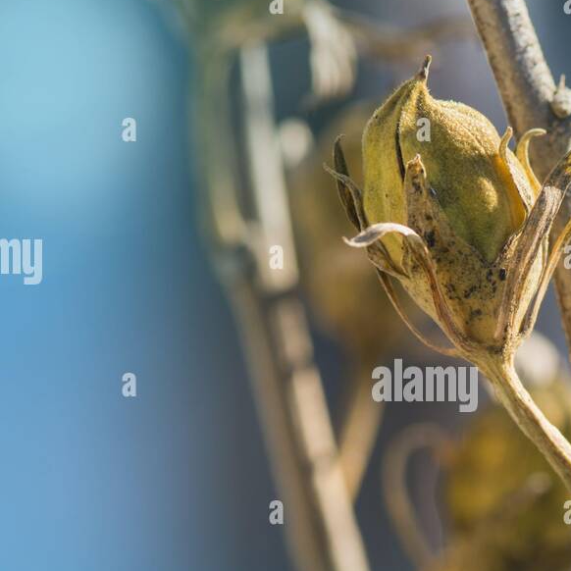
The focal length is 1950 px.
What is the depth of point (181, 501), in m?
0.340
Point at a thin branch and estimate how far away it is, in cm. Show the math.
Location: (359, 428)
Endpoints: (352, 500), (363, 362)
Size in pixels = √((363 − 352)² + (500 − 362)²) = 138 px
Actual size ≈ 1.8 cm
Distance = focal length × actual size ÷ size in pixels = 1950 × 1.8 ÷ 138 = 25.4 cm
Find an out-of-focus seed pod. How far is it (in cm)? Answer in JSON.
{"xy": [505, 509], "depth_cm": 22.5}
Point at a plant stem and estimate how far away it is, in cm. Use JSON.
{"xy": [332, 557], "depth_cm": 24.9}
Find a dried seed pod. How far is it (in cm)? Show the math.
Location: (465, 217)
Endpoints: (387, 102), (534, 323)
Size in pixels = √((534 − 387)² + (323 − 102)²) = 265 px
Actual size ≈ 2.2 cm
Distance = focal length × actual size ÷ size in pixels = 1950 × 2.2 ÷ 265 = 16.2 cm
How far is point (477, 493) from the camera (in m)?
0.234
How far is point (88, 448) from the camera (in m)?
0.326
